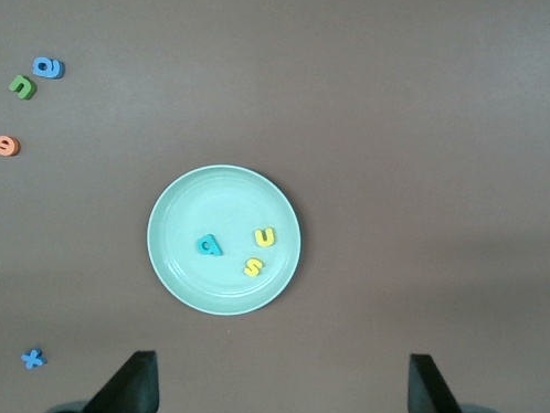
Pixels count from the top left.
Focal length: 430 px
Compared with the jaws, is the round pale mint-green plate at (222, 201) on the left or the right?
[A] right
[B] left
B
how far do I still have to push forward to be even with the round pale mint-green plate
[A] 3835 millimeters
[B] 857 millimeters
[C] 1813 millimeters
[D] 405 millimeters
D
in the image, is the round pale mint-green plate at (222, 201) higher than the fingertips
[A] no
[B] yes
B
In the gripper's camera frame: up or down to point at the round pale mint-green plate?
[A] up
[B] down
A
